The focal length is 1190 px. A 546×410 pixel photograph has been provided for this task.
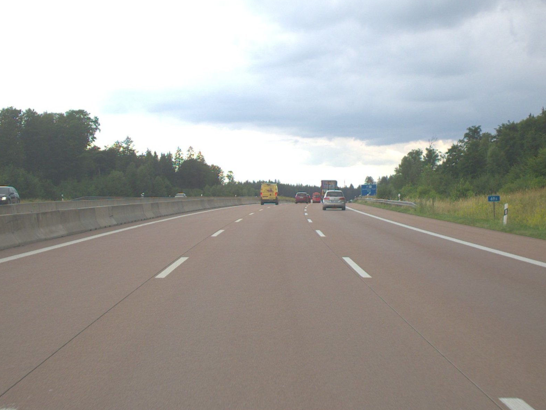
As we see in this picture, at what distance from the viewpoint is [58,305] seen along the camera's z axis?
49.9 feet

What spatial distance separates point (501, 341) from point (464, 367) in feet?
5.99

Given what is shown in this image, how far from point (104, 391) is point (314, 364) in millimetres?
2238

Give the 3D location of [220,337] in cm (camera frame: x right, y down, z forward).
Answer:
(-53, 133, 1202)

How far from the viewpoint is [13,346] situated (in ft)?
37.0

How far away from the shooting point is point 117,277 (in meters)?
19.9

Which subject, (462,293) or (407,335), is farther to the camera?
(462,293)

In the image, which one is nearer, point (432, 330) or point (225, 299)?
point (432, 330)

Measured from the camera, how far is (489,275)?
20801 millimetres

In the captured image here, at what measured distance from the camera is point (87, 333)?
486 inches

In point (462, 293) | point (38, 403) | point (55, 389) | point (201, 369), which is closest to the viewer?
point (38, 403)

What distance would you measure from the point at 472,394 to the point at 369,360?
1737 millimetres

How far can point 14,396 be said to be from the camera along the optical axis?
8649 millimetres

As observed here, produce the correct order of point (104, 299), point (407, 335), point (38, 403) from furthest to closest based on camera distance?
point (104, 299)
point (407, 335)
point (38, 403)

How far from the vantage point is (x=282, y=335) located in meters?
12.3

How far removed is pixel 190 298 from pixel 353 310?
2.52 meters

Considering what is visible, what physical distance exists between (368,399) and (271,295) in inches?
325

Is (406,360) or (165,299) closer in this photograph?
(406,360)

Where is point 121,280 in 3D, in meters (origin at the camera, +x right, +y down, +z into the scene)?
(-2.41, 1.20, 18.96)

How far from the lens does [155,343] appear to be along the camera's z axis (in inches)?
458

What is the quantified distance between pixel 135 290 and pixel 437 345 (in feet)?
22.5

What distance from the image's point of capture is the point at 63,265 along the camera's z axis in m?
22.7

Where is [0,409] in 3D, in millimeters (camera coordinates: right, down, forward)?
(-1853, 1381, 8116)
